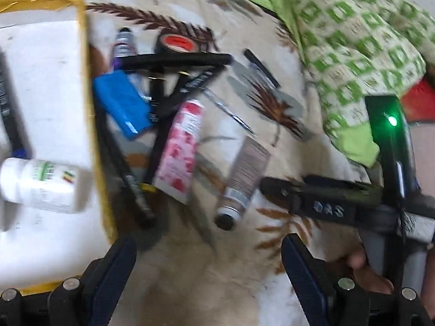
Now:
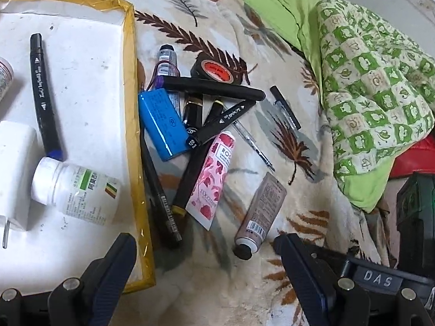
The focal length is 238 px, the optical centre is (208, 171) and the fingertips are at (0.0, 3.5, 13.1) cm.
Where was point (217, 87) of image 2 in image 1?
[179, 57]
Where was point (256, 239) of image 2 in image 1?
[237, 207]
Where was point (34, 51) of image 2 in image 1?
out of view
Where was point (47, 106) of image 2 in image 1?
[10, 111]
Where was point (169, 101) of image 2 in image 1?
[127, 80]
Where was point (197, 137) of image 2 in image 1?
[158, 110]
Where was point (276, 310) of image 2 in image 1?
[269, 281]
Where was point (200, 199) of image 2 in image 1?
[169, 172]
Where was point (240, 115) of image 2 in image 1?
[209, 82]
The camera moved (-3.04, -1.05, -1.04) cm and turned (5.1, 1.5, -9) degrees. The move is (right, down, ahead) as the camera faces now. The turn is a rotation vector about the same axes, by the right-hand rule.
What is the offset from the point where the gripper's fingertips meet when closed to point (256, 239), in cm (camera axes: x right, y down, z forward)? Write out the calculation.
In image 1: (237, 207)
Lens distortion: small
With the camera's turn undone = (237, 207) rotated by (-5.1, -1.5, 9) degrees = (223, 233)
Disparity in x = 223 − 256 = -33 px
Pixels from centre = 223 − 208 = 15 px
Depth = (focal length × move right − pixels from centre × move ahead) / disparity = (238 × (-3.04) − 15 × (-1.04)) / (-33) = (-723.52 − (-15.6)) / (-33) = -707.92 / (-33) = 21.5 cm
Right of the camera ≈ 4.5 cm
Down from the camera ≈ 6.4 cm
From the fingertips = (right, down, depth) − fingertips = (4.5, 6.4, 21.5) − (0.0, 3.5, 13.1) = (4.5, 2.9, 8.4) cm
Would closing now pinch that exact spot? no
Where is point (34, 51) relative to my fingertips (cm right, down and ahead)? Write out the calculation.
In image 1: out of view, so can't triangulate
Depth ≈ 15.5 cm
Right of the camera ≈ -16.3 cm
Down from the camera ≈ -11.2 cm
From the fingertips = (right, down, depth) − fingertips = (-16.3, -11.2, 15.5) − (0.0, 3.5, 13.1) = (-16.3, -14.7, 2.4) cm
Would closing now pinch that exact spot? no
